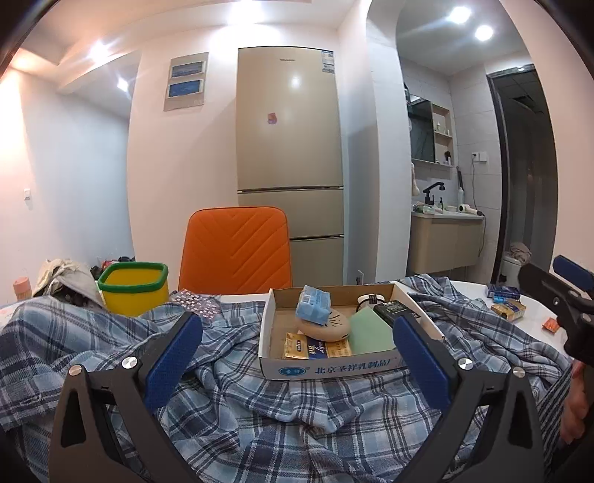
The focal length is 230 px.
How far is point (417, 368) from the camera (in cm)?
7.4
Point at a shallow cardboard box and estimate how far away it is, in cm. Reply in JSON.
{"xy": [279, 321], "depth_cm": 37.0}
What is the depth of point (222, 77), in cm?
126.6
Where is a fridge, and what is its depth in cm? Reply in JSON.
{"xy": [289, 158], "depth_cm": 102.2}
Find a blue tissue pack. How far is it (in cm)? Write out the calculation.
Pixel: (314, 301)
Opposite edges: (298, 300), (330, 310)
Size in pixels = √((330 − 298)² + (310 − 300)²) = 34 px
Physical size ≈ 4.3 cm
Distance = focal length × physical size / size in pixels = 230 × 4.3 / 34 = 29.1 cm
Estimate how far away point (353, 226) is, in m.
1.608
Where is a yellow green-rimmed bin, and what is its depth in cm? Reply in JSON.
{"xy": [133, 287], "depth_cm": 30.2}
